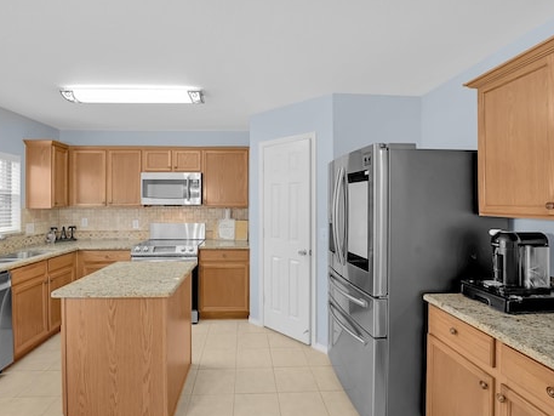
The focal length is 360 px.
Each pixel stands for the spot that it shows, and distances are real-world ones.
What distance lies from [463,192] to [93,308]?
7.54ft

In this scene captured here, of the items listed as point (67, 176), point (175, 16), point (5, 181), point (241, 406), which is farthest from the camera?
point (67, 176)

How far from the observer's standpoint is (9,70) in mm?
2727

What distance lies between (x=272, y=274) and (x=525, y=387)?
2686 millimetres

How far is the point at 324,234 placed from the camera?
136 inches

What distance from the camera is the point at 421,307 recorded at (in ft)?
7.05

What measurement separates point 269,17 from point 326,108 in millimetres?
1464

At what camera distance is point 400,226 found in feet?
7.01

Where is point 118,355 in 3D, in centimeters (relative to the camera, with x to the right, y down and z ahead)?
(-95, 88, 204)

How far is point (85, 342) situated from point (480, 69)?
3235mm

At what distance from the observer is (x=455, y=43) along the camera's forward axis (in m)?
2.47

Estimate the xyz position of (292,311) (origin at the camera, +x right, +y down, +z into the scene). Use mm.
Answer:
(155, 1070, 3685)

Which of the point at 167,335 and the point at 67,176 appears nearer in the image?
the point at 167,335

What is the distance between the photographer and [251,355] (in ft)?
10.7

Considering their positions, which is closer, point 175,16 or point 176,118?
point 175,16

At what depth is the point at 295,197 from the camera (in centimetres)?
366

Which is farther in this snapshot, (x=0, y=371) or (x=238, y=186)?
(x=238, y=186)

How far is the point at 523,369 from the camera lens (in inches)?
55.7

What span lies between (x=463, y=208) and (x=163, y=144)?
3907mm

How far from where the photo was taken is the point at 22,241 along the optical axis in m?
4.00

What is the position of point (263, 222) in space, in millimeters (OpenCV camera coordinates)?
(-157, 168, 3969)

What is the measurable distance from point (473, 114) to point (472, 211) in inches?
36.1

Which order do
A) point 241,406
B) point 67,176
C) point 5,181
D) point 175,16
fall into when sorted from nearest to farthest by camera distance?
point 175,16 → point 241,406 → point 5,181 → point 67,176
